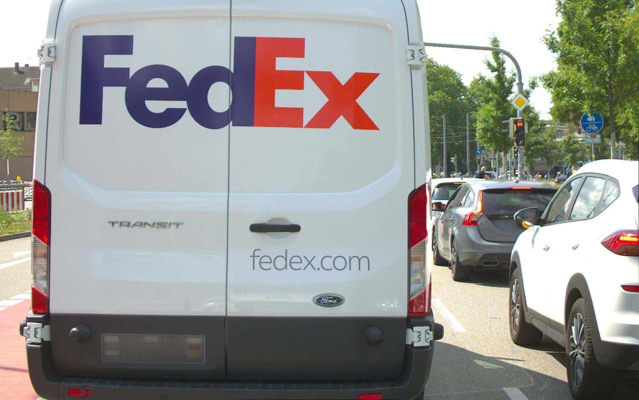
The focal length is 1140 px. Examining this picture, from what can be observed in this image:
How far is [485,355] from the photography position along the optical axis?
32.4 feet

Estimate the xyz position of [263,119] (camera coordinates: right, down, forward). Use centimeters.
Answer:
(-26, -36, 536)

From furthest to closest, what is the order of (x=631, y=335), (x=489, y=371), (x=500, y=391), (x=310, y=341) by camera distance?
(x=489, y=371) → (x=500, y=391) → (x=631, y=335) → (x=310, y=341)

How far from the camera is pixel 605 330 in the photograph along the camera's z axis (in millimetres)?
7206

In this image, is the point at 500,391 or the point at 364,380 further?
the point at 500,391

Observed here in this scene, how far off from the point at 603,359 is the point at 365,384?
8.35 ft

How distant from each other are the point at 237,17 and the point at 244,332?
146cm

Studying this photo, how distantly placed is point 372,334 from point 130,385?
44.6 inches

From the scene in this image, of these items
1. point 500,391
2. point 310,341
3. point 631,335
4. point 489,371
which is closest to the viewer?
point 310,341

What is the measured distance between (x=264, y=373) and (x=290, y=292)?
0.39 meters

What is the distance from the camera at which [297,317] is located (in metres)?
5.29

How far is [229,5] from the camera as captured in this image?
540 centimetres

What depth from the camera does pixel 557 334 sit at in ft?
29.5

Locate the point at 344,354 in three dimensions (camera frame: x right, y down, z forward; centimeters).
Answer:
(13, 73, 526)

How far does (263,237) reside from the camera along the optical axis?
210 inches

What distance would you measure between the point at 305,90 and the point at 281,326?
110cm

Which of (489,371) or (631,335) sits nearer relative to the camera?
(631,335)

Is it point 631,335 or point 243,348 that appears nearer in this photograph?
point 243,348

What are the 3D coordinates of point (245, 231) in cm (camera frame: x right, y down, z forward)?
(-33, 16, 528)

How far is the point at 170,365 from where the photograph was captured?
5.37 m

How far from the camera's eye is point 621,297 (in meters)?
7.01

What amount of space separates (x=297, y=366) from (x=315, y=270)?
47 centimetres

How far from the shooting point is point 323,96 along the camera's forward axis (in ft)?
17.6
